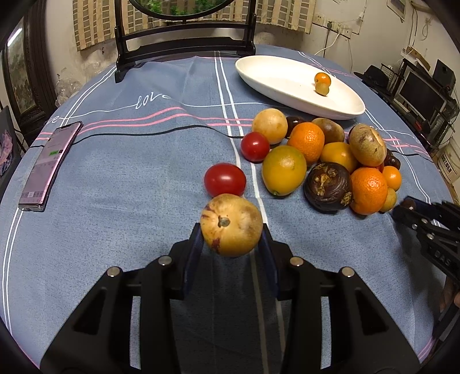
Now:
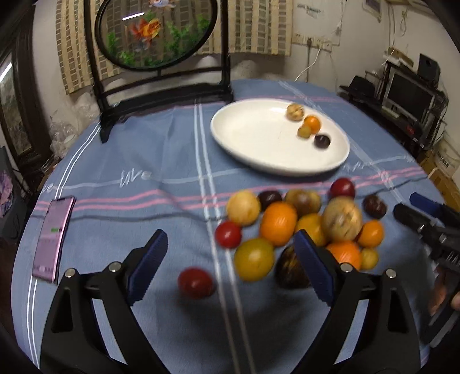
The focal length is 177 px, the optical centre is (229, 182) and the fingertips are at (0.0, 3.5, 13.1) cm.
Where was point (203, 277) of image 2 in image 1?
[235, 172]
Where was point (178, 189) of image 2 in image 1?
[200, 111]
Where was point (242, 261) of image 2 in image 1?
[272, 167]
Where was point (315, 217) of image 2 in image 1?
[341, 143]
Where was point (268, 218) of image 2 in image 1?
[298, 131]
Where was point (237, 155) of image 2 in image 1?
[262, 86]
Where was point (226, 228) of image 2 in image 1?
[254, 138]
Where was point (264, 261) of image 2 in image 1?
[296, 168]
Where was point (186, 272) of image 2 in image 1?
[214, 167]
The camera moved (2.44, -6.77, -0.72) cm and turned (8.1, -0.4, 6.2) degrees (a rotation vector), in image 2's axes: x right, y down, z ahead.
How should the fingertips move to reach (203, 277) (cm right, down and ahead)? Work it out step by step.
In image 1: (235, 172)
Lens distortion: too large to triangulate
Depth ≈ 13.6 cm
Right of the camera ≈ -2.3 cm
Down from the camera ≈ 8.1 cm
Offset = (right, down, depth) − fingertips = (-2.3, 8.1, 13.6) − (0.0, 3.5, 13.1) = (-2.3, 4.6, 0.5) cm
Between the fingers? no
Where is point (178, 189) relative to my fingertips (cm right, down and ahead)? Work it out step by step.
In image 1: (200, 111)
Lens distortion: too large to triangulate
Depth ≈ 23.7 cm
Right of the camera ≈ -7.0 cm
Down from the camera ≈ 1.0 cm
Offset = (right, down, depth) − fingertips = (-7.0, 1.0, 23.7) − (0.0, 3.5, 13.1) = (-7.0, -2.5, 10.6) cm
Between the fingers? no
